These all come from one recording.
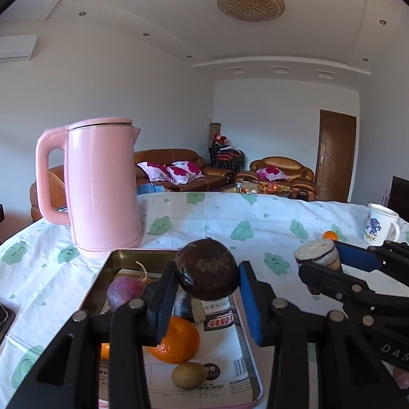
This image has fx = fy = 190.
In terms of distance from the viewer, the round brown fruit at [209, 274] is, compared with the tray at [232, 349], closer.
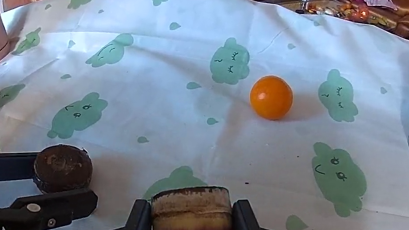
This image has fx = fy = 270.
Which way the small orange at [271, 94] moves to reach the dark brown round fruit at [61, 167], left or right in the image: left.
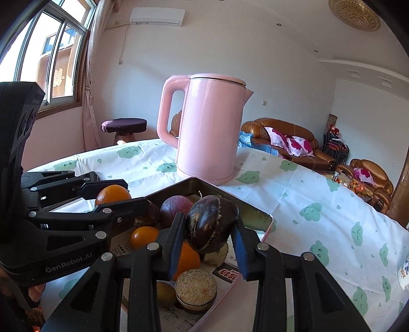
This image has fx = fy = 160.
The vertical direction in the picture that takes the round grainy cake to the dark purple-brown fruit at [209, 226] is up.
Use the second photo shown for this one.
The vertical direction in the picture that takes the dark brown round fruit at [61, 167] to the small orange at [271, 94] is up.
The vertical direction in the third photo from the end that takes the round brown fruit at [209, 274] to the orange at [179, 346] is down.
